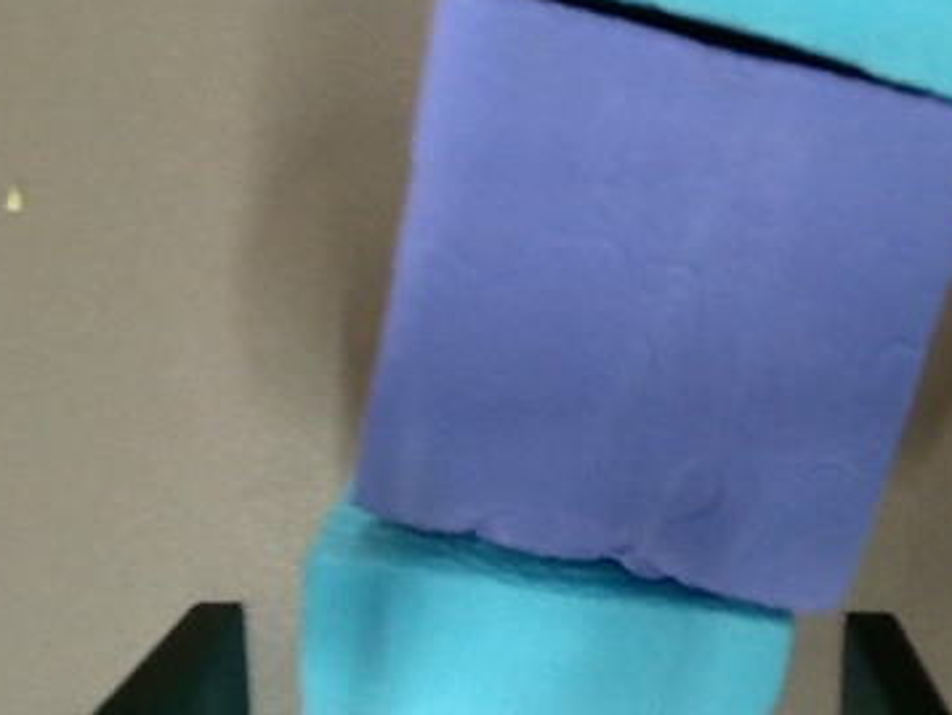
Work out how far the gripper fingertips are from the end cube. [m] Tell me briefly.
0.049 m.

